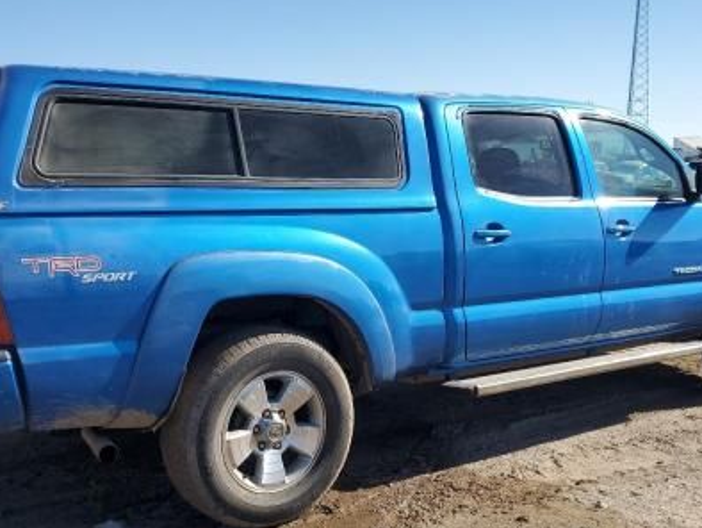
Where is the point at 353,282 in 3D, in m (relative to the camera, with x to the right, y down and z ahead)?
(0.01, 0.09, 3.99)

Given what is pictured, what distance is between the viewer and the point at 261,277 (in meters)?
3.70

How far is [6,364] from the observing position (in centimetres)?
321

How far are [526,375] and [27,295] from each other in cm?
271

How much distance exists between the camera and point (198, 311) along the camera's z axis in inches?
140

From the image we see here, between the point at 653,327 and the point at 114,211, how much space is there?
12.0ft

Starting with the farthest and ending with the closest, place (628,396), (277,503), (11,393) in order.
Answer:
(628,396) > (277,503) > (11,393)

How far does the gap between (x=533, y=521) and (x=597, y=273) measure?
175 centimetres

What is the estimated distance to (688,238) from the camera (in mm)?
5649

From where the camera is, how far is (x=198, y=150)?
3.77 meters

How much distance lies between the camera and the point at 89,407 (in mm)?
3425

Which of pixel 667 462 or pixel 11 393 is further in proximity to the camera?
pixel 667 462

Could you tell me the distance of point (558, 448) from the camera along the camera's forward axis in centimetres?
501

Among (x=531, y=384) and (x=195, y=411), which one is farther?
(x=531, y=384)

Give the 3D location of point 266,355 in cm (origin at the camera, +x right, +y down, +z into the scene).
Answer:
(-38, 41, 377)

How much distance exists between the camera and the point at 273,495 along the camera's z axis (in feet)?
12.6

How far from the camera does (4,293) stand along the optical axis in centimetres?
317

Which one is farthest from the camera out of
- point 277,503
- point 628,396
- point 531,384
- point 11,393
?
point 628,396

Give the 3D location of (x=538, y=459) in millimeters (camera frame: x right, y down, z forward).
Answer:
(1076, 1118, 4825)

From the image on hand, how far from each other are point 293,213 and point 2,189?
4.16 ft

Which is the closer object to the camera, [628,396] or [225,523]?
[225,523]

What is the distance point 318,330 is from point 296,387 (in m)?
0.45

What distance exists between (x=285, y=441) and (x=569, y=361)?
6.75ft
